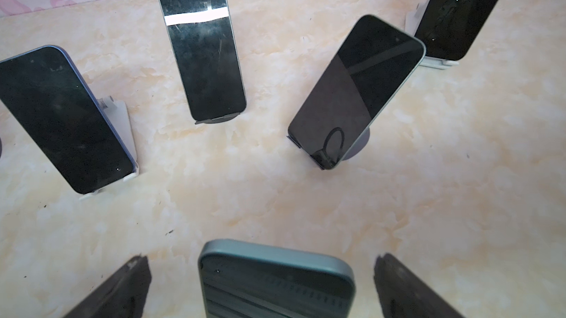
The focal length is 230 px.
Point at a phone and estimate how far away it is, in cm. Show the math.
Pixel: (275, 294)
Endpoints: (202, 291), (355, 291)
Apparent span = 355 - 202 = 153 px
Real span ≈ 7.1 cm
Depth = focal length · real span / apparent span = 230 · 7.1 / 153 = 10.7 cm
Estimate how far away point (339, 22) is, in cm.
40.1
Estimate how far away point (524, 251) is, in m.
0.226
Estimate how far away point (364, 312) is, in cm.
21.6
